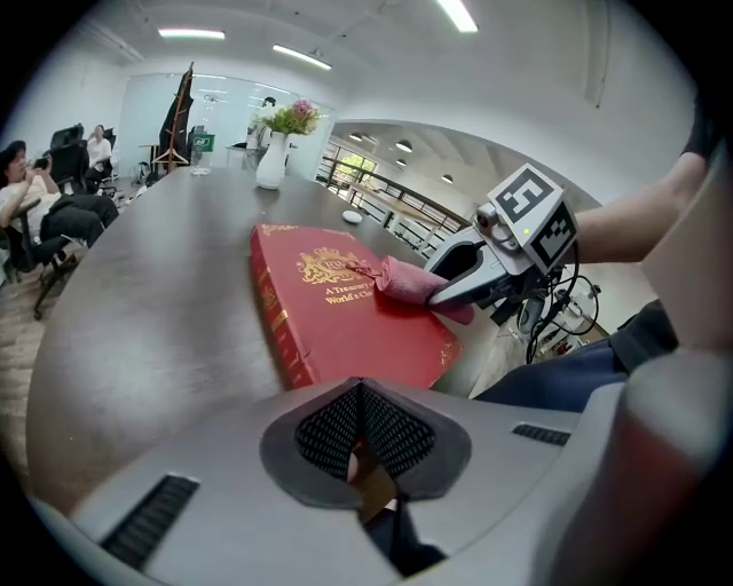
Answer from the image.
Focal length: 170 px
[request] closer to camera: the spot at pixel [296, 203] or the cloth at [407, 279]?
[reply] The cloth at [407, 279].
[request] Where along the depth axis is the book at [332, 315], counting from the camera?
[reply] 152 mm.
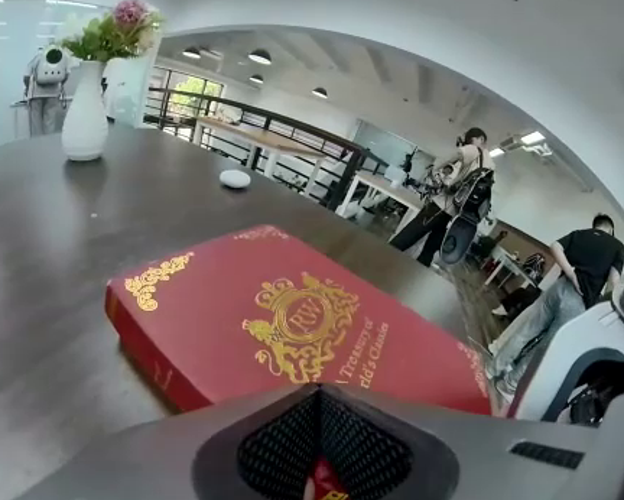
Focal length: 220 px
[request] closer to camera: the spot at pixel [178, 377] or the spot at pixel [275, 83]?
[reply] The spot at pixel [178, 377].
[request] Where along the depth axis is the red book at [299, 324], counting from the camera?
[reply] 141 mm.
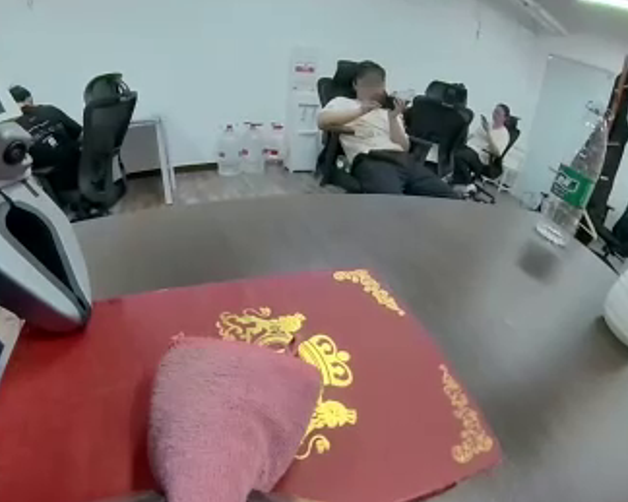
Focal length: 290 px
[request] closer to camera: the spot at pixel [357, 378] or the cloth at [221, 429]?
[reply] The cloth at [221, 429].
[request] Where along the depth axis is the spot at pixel [97, 497], counting from the camera?
[reply] 64 mm.
